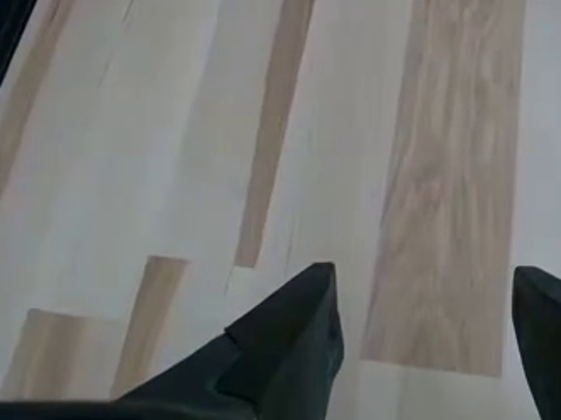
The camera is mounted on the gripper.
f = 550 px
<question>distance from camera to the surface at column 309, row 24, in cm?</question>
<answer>23.6</answer>
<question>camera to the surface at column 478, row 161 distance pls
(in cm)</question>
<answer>19.3</answer>
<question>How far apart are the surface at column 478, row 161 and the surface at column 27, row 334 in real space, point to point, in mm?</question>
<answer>180</answer>
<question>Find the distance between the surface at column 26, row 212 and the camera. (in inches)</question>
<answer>9.7</answer>
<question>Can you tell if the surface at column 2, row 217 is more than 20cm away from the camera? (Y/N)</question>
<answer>Y</answer>
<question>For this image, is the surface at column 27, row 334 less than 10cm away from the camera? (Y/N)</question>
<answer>N</answer>
